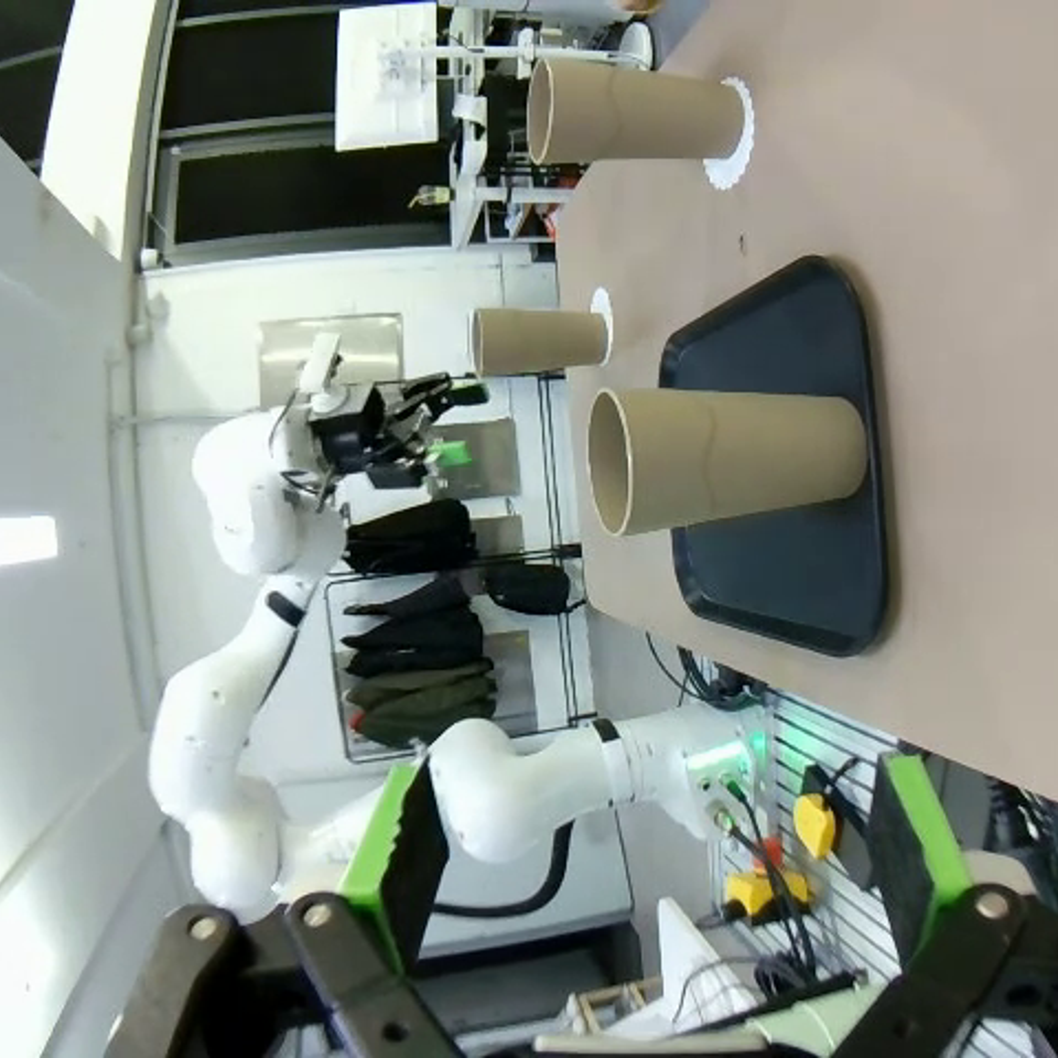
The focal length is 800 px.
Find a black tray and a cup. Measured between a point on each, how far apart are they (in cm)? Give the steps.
Black tray: at (799, 574), depth ≈ 58.1 cm
Cup: at (682, 457), depth ≈ 42.9 cm
Offset in the image plane ≈ 11.7 cm
Depth offset = 58.1 - 42.9 = 15.2 cm
Distance = sqrt(offset in the image plane^2 + depth offset^2) = sqrt(11.7^2 + 15.2^2) = 19.2 cm
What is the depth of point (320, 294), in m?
3.859
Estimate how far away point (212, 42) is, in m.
3.438
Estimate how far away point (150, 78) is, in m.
3.175
